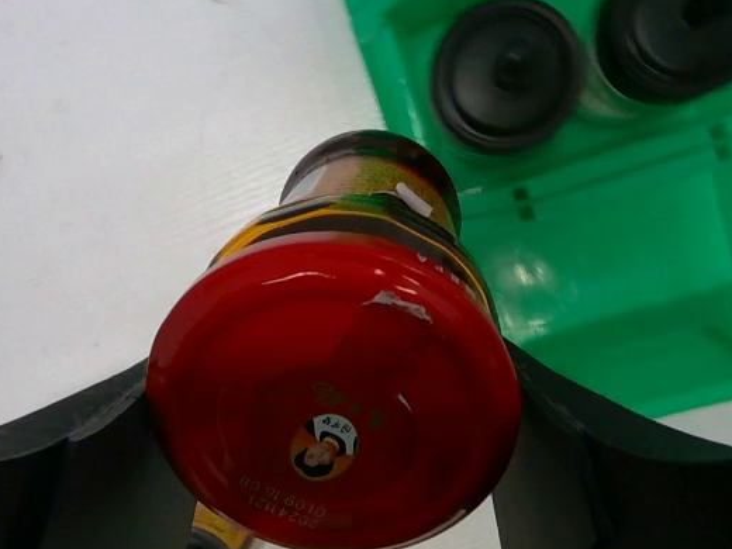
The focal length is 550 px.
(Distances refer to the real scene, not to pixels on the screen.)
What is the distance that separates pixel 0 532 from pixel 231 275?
0.144 feet

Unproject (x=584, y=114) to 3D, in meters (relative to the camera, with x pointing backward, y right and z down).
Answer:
(-0.254, 0.102, -0.074)

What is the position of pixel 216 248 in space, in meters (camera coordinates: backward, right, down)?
(-0.363, -0.099, -0.017)

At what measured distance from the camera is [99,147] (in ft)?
1.19

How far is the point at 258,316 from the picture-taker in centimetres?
8.8

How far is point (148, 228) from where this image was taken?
368 mm

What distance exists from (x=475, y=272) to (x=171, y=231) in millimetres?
296

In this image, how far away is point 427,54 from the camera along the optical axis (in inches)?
12.34

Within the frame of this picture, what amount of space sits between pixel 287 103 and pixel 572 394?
289mm

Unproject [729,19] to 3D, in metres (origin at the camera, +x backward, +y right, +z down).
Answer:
(-0.199, 0.133, -0.094)

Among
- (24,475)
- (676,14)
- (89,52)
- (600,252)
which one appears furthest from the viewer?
(89,52)

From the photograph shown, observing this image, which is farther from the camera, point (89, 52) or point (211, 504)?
point (89, 52)

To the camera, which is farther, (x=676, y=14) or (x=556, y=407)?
(x=676, y=14)

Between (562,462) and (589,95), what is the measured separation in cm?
21.7

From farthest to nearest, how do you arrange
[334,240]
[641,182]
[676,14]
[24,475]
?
[641,182], [676,14], [334,240], [24,475]

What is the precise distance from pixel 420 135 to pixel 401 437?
0.723 feet

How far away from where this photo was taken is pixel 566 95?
0.21m

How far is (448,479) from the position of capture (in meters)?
0.10

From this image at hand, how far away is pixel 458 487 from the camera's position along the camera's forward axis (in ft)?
0.32

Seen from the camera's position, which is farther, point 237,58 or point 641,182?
point 237,58

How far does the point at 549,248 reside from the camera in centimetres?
33.1

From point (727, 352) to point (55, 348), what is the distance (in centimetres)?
42.8

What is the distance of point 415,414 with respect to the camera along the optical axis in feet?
0.30
